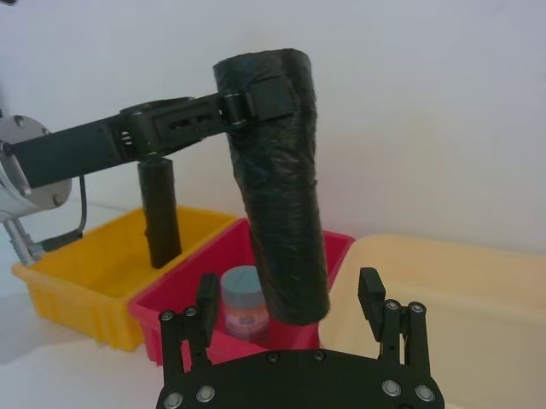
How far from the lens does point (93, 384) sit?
321 mm

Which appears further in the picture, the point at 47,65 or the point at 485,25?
the point at 47,65

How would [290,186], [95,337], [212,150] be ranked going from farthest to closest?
[212,150] > [95,337] > [290,186]

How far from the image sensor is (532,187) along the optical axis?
416 millimetres

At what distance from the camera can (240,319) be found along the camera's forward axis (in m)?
0.326

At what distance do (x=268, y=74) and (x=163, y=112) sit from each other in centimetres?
4.7

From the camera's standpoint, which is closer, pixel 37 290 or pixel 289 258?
pixel 289 258

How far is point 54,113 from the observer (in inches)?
27.36

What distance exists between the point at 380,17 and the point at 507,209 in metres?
0.298

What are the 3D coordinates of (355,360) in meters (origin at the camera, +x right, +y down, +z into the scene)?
(0.027, 0.052, 0.110)

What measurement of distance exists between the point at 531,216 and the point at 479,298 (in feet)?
0.415

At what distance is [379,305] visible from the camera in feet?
0.493

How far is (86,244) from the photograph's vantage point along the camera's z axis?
0.459 meters

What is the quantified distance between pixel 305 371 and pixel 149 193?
0.375m

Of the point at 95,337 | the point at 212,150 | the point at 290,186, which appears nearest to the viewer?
the point at 290,186

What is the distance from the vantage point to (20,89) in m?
0.704

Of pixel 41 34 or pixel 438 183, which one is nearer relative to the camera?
pixel 438 183

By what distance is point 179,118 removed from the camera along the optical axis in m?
0.141

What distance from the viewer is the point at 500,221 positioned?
17.43 inches

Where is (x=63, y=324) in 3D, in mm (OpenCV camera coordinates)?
(-244, 139, 384)

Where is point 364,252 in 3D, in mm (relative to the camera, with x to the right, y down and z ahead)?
(120, 64, 448)

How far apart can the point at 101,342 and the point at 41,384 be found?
61 millimetres

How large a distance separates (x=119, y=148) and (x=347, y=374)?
12.8 cm
